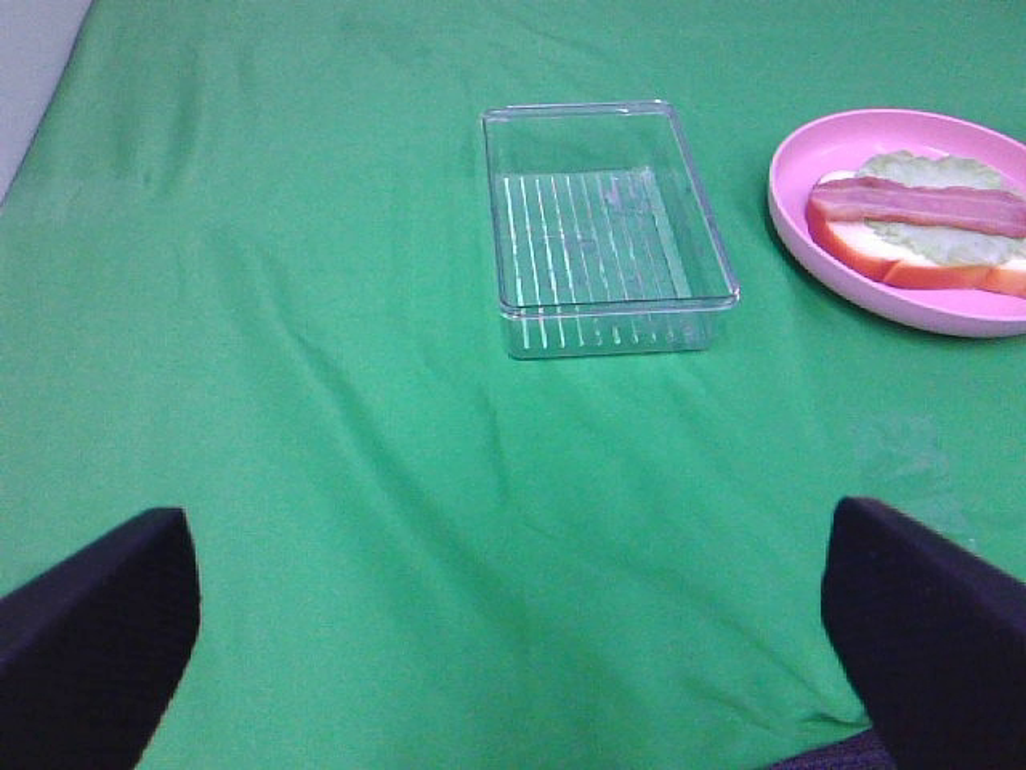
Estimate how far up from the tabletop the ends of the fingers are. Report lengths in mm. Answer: 247
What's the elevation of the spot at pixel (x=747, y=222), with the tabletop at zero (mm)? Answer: 0
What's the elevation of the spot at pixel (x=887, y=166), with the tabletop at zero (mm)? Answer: 27
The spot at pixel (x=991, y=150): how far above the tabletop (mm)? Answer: 24
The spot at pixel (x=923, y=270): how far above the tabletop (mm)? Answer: 22
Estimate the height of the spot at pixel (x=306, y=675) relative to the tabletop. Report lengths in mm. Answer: 0
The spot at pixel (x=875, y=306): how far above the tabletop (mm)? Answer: 16
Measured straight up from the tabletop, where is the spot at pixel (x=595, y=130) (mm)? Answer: 30
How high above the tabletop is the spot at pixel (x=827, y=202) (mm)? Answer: 26
